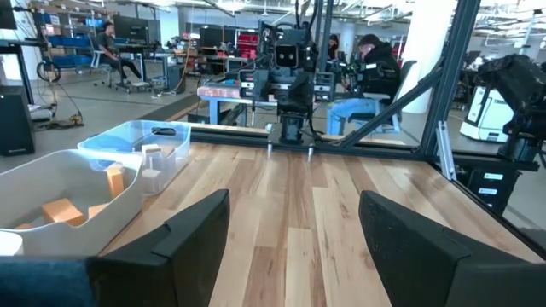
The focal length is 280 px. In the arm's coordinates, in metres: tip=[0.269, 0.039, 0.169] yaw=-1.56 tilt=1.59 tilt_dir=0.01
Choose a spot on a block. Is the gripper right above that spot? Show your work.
Block: pixel (61, 211)
Spot straight below the gripper: below the image
Error right in the image ≈ -0.281 m
Error up in the image ≈ 0.215 m
Image right, in the arm's axes = (cos(yaw), sin(yaw)) = (cos(-1.56), sin(-1.56)) = (0.011, -1.000)
Image up, in the arm's axes = (-sin(yaw), cos(yaw)) = (1.000, 0.011)
Move = error right · image right + error up · image up = -0.281 · (0.011, -1.000) + 0.215 · (1.000, 0.011) = (0.212, 0.283) m
Goal = tip + move = (0.269, 0.039) + (0.212, 0.283) = (0.481, 0.322) m
Distance to move = √(0.212² + 0.283²) = 0.354 m
Lined up (within 0.02 m)? 0.354 ≥ 0.02, so no
